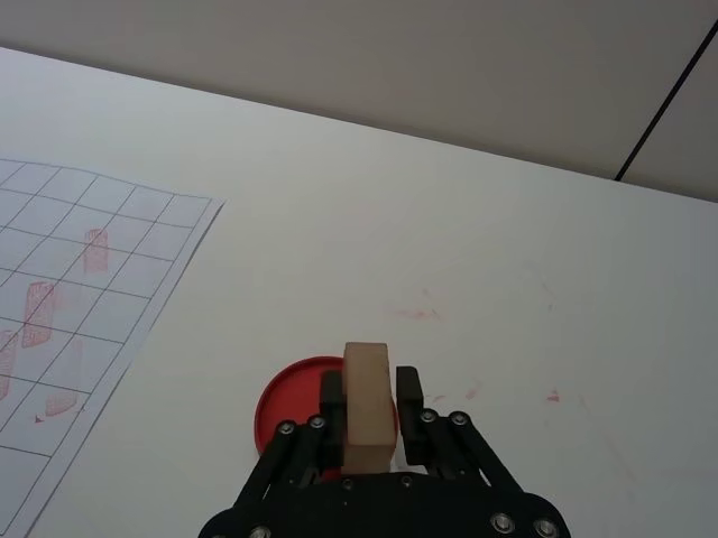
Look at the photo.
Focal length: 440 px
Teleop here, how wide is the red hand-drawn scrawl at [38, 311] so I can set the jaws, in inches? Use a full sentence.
A gripper closing on the red hand-drawn scrawl at [38, 311] needs an opening of about 0.6in.
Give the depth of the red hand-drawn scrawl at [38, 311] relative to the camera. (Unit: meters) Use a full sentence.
The z-distance from the camera to the red hand-drawn scrawl at [38, 311] is 0.239m.
